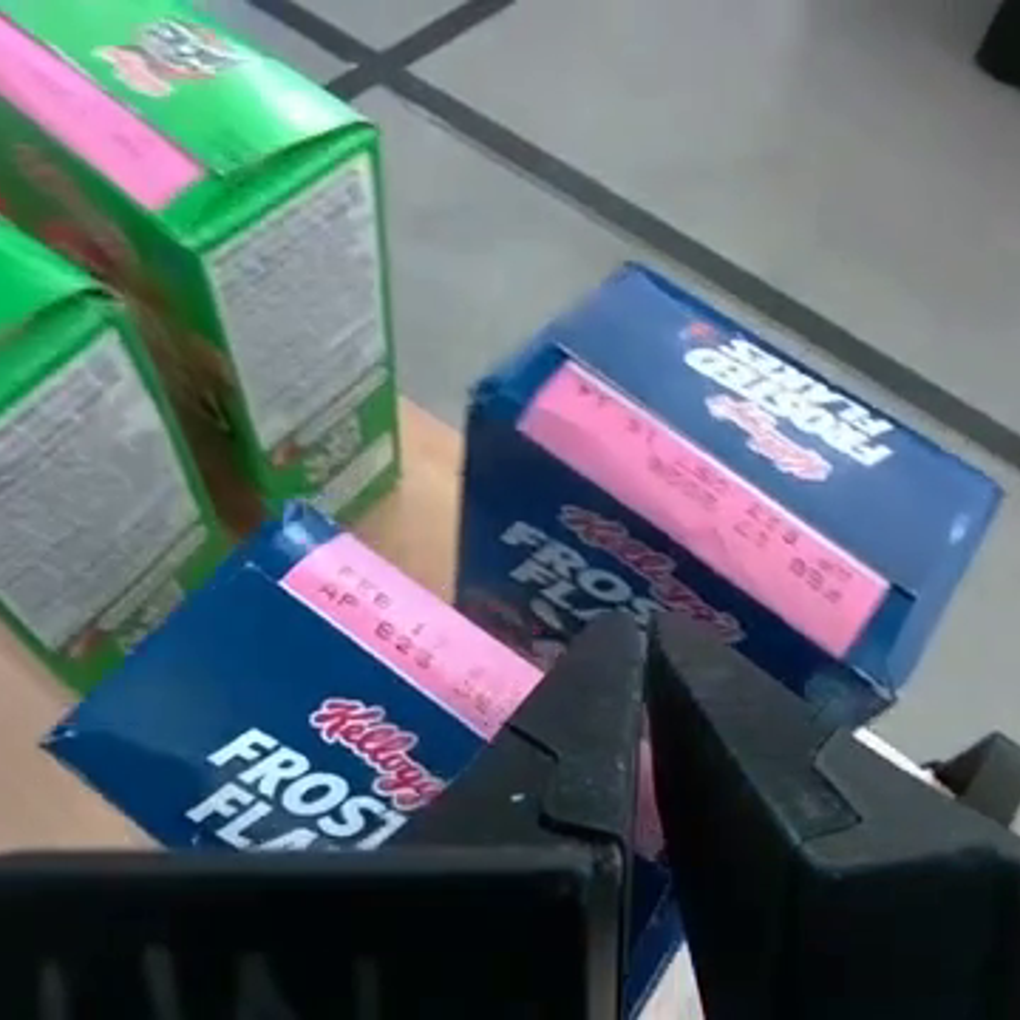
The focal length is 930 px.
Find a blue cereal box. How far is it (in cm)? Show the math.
Position in the image: (695, 485)
Edge pixels: (474, 391), (913, 661)
Apparent size = sqrt((913 - 474)**2 + (661 - 391)**2) = 515 px
Actual size ~ 7.1 cm
Depth = focal length * actual size / apparent size = 930 * 7.1 / 515 = 12.8 cm
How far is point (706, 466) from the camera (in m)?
0.13
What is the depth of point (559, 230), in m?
1.76
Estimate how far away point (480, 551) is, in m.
0.17
